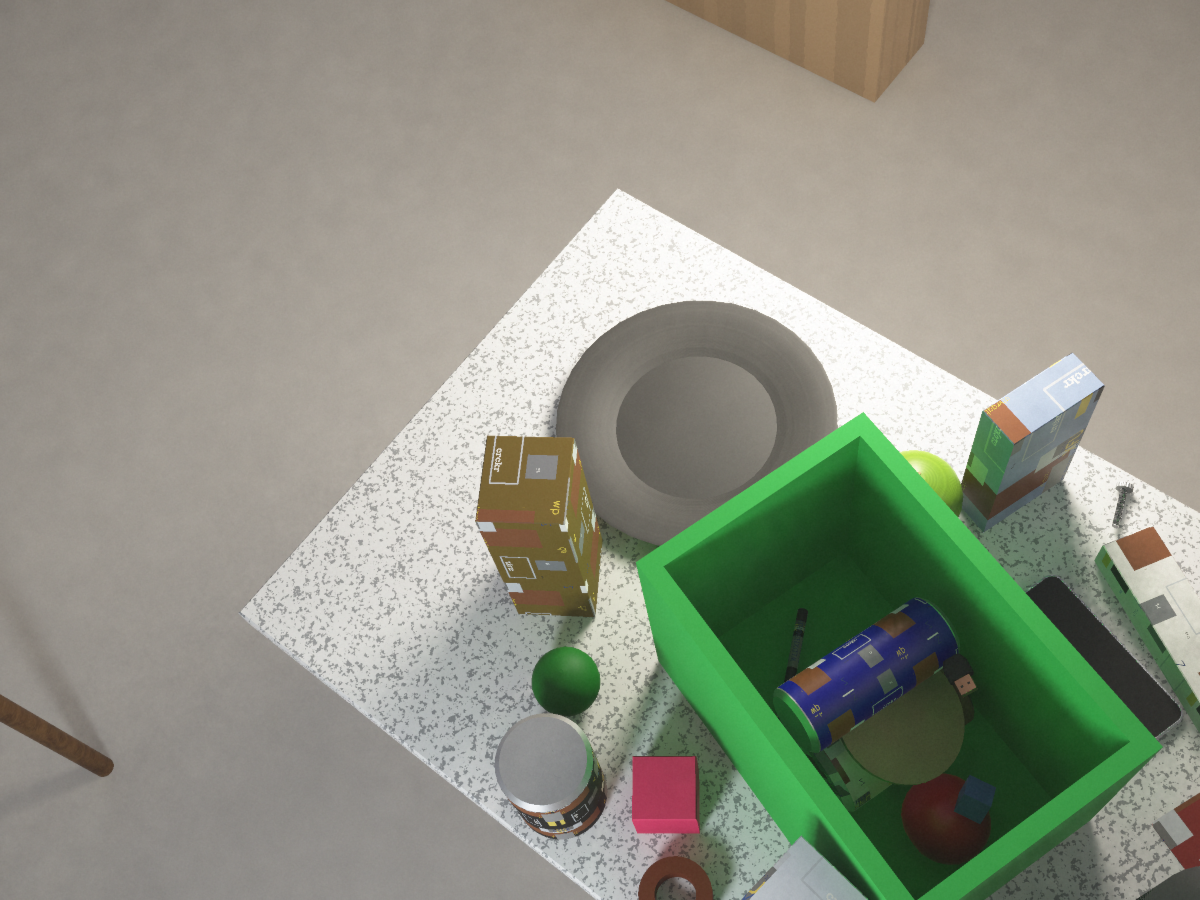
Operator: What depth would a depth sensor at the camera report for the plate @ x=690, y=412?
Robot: 4.1 ft
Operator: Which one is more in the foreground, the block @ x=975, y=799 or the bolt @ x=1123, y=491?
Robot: the block
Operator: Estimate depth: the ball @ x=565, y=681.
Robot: 3.6 ft
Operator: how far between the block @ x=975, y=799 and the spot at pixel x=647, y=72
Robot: 5.7 ft
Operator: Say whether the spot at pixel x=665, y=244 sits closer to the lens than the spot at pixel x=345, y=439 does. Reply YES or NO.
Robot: YES
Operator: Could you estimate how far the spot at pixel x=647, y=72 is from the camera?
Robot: 8.0 ft
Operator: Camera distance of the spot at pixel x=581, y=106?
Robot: 8.0 ft
